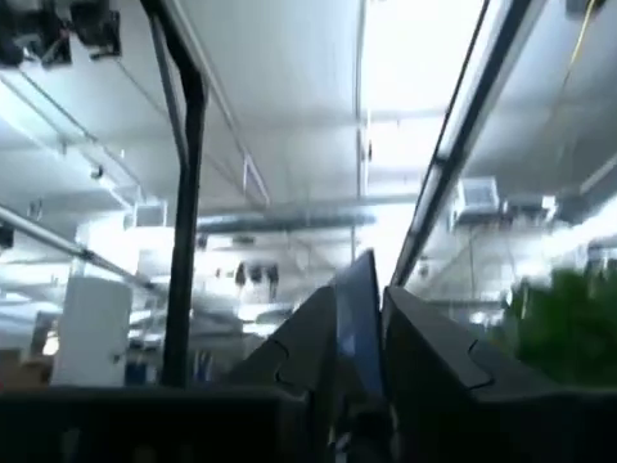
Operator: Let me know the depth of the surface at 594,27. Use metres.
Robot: 2.12 m.
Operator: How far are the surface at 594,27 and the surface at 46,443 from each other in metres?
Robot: 2.79 m.
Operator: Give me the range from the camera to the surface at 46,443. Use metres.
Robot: 0.04 m.
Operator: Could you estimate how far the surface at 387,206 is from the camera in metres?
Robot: 3.81 m.
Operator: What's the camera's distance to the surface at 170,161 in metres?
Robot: 3.33 m.
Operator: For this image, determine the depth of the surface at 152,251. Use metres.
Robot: 4.29 m.
